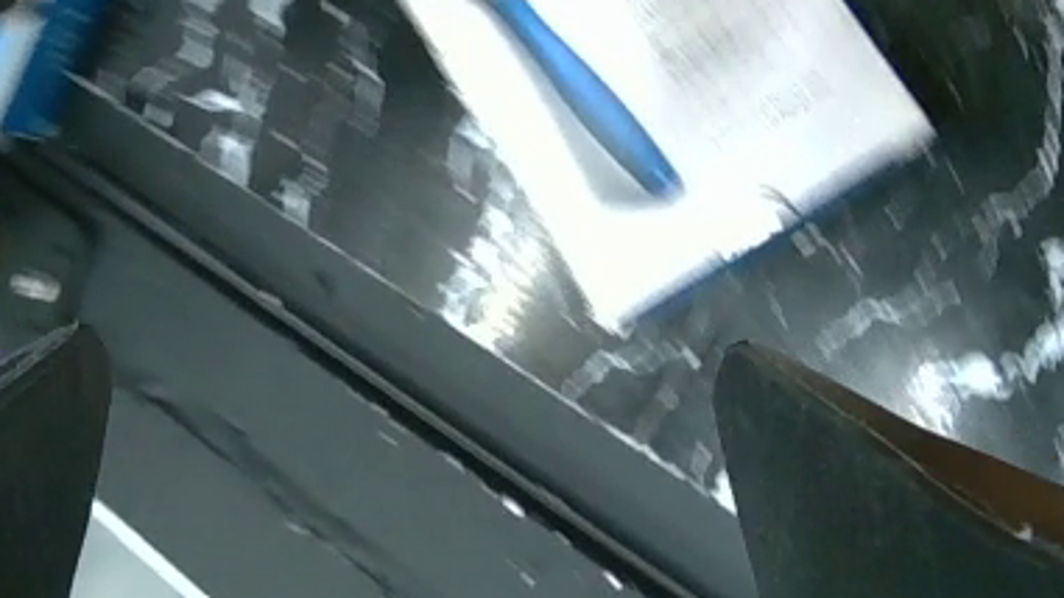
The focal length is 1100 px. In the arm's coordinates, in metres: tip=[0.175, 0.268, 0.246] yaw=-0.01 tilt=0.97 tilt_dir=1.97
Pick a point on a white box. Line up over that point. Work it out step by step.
White box: pixel (626, 18)
Where the gripper would land: (768, 278)
Gap right in the image: about -0.033 m
Gap up in the image: about 0.080 m
Image right, in the arm's axes = (cos(yaw), sin(yaw)) = (cos(-0.01), sin(-0.01)) = (1.000, -0.010)
Image up, in the arm's axes = (-sin(yaw), cos(yaw)) = (0.010, 1.000)
Move = gap right * image right + gap up * image up = -0.033 * (1.000, -0.010) + 0.080 * (0.010, 1.000) = (-0.032, 0.080) m
Goal = tip + move = (0.175, 0.268) + (-0.032, 0.080) = (0.143, 0.348) m
Distance to move = sqrt((-0.032)^2 + 0.080^2) = 0.086 m
Lined up before moving (within 0.02 m)? 0.086 >= 0.02, so no
